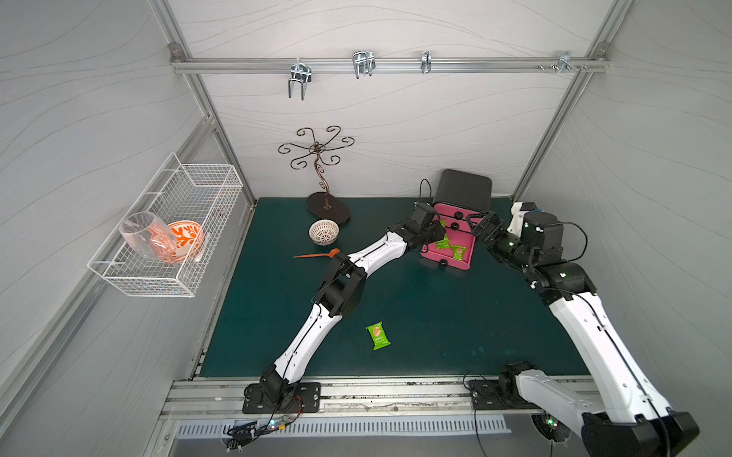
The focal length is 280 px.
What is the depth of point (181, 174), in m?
0.779
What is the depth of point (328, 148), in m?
0.951
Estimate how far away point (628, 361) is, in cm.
41.6
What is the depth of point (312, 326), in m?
0.647
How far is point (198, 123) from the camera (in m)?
0.914
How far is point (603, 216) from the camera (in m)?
0.815
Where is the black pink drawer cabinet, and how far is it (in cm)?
(461, 195), 104.3 cm
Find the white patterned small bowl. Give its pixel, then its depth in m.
(323, 232), 1.104 m
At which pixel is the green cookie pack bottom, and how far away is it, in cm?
(376, 332), 85.6 cm
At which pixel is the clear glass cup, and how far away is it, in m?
(157, 242), 0.560 m
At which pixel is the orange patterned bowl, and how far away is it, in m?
(189, 236), 0.687 m
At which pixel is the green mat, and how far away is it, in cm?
(405, 321), 89.4 cm
